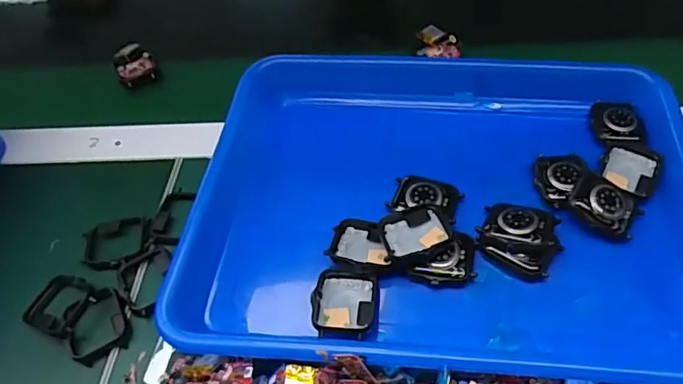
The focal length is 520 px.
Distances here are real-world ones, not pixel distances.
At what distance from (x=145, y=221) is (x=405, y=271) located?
7.68 inches

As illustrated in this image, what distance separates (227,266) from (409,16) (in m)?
0.865

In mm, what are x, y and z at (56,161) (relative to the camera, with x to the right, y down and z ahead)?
(-230, -25, 446)

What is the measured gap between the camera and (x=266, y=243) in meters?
0.370

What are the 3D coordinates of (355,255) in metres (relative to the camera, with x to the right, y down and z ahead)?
(0.010, 0.040, 0.332)

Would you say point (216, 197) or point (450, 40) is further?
point (450, 40)

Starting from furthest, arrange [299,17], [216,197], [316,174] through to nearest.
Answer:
[299,17] > [316,174] > [216,197]

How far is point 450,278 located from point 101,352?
0.223 metres

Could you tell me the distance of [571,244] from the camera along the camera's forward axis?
1.054ft

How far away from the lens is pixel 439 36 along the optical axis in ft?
1.557

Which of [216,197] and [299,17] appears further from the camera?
[299,17]

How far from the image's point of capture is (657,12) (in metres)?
0.927

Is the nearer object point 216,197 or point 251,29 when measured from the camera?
point 216,197

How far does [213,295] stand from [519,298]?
0.621 ft

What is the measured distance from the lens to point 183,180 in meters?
0.427

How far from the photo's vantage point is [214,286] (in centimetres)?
33.8

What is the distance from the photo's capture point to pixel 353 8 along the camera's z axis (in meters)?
1.121

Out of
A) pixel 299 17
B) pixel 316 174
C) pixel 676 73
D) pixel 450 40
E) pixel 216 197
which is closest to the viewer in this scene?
pixel 216 197

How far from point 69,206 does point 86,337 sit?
0.122 metres

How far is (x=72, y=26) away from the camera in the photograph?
149.8cm

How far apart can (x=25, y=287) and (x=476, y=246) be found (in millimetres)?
316

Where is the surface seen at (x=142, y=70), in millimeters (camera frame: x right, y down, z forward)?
(-188, -116, 518)

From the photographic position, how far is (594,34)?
94.0 cm
